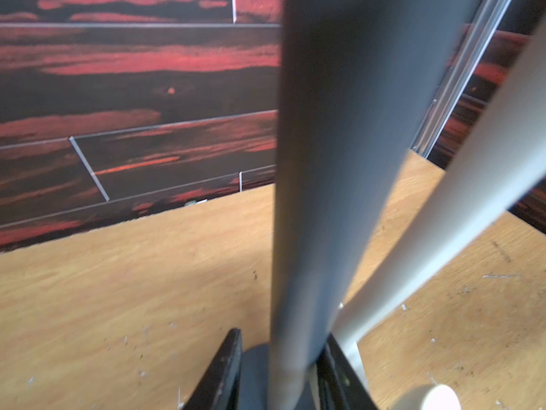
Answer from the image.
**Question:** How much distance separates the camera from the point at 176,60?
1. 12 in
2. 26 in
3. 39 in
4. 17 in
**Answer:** 1.

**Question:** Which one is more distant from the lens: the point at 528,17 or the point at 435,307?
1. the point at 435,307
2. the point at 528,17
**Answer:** 2.

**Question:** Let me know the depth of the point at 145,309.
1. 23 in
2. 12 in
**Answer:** 2.

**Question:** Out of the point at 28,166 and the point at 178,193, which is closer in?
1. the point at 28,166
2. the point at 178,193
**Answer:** 1.

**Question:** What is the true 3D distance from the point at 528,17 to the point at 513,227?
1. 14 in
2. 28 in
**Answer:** 1.

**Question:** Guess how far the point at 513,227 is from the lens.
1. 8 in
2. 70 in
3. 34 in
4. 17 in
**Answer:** 4.

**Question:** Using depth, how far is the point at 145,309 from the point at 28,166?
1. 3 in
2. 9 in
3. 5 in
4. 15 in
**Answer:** 2.

